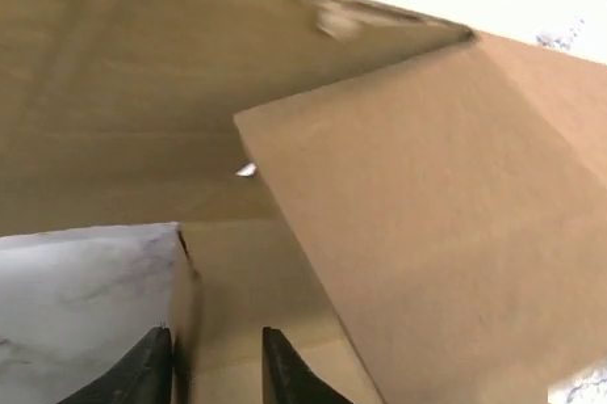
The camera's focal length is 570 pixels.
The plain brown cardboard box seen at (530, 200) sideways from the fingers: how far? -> 43 millimeters to the right.
